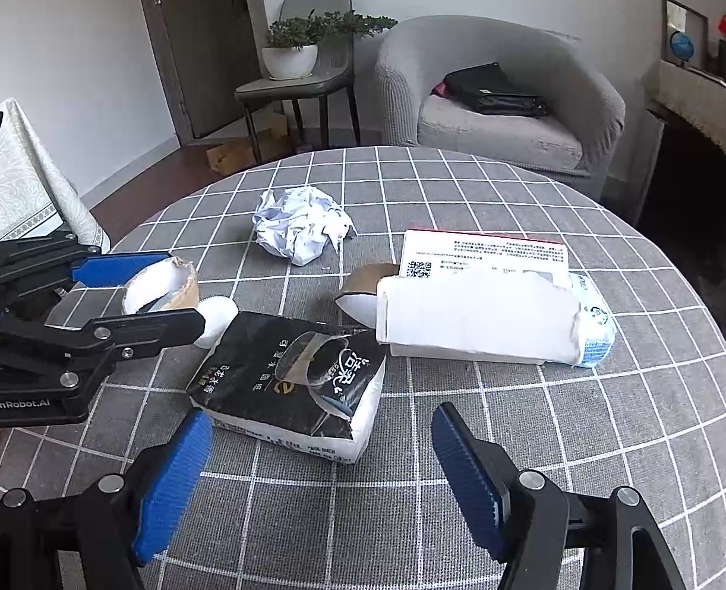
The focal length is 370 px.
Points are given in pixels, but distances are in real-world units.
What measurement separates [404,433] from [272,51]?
1453 mm

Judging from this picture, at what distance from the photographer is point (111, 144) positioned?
1.616 metres

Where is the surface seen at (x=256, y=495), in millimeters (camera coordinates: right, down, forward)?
(-40, 78, 123)

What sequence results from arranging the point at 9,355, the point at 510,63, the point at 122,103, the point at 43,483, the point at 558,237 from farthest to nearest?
1. the point at 122,103
2. the point at 510,63
3. the point at 558,237
4. the point at 43,483
5. the point at 9,355

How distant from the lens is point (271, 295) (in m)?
0.205

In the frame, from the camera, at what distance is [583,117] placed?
0.822 metres

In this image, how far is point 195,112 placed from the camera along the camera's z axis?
208.0 centimetres

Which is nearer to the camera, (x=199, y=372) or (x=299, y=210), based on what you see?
(x=199, y=372)

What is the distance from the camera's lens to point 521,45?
1020 millimetres

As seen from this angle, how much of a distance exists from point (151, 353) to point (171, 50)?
2497 mm

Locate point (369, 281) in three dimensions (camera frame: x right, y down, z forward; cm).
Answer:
(0.3, -0.6, 16.8)

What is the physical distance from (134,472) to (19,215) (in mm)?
692

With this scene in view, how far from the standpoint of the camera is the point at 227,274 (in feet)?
0.727

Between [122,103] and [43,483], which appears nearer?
[43,483]

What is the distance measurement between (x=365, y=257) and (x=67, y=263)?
0.577ft

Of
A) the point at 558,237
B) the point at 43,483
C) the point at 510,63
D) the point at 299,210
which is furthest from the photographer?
the point at 510,63

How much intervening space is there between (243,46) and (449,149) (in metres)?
2.247

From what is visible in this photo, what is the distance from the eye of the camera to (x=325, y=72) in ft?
4.077

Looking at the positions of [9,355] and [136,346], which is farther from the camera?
[136,346]

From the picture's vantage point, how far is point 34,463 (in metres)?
0.118

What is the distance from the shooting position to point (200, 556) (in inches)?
4.01

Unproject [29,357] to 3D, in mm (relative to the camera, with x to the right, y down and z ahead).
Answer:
(-113, 21, 84)

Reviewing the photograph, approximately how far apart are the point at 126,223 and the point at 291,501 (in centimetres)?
170.1
